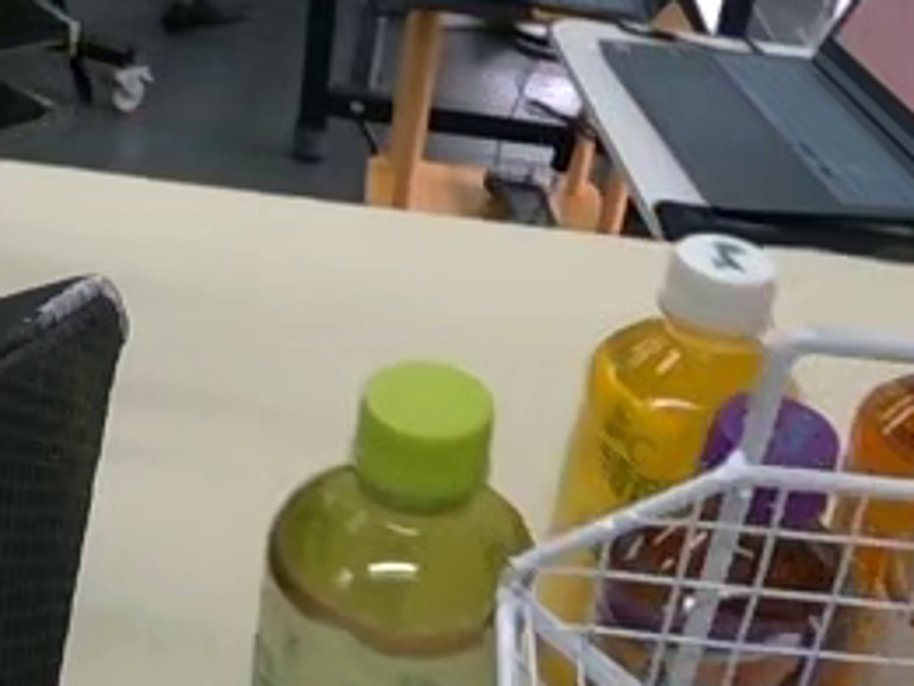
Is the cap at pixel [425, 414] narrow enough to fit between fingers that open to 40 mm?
yes
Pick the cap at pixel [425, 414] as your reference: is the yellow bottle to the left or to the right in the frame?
right
